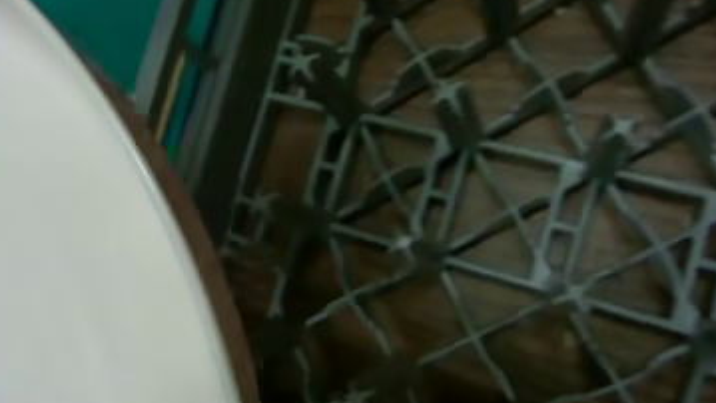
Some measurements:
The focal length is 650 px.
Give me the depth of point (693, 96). It's roughly 26.9cm from the lens.
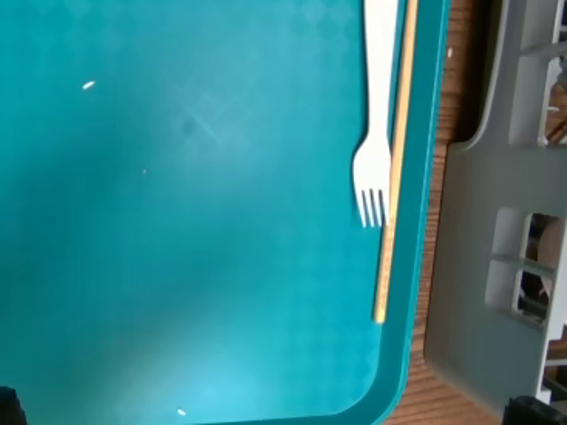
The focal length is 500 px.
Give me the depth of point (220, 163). It's roughly 30.2cm from the lens.
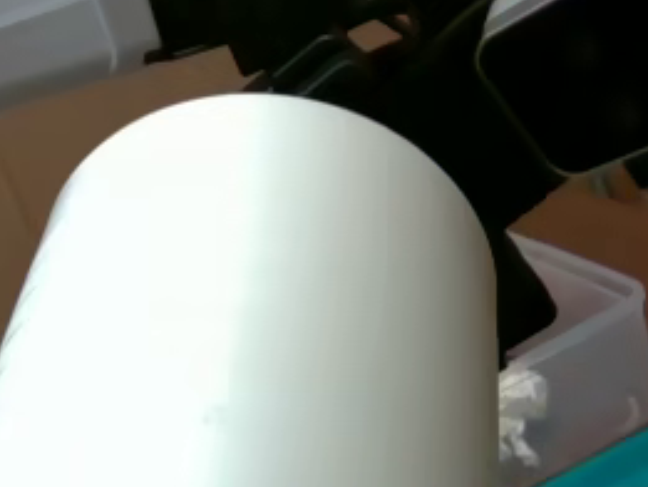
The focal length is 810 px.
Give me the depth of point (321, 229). It's roughly 10.2cm from the lens.
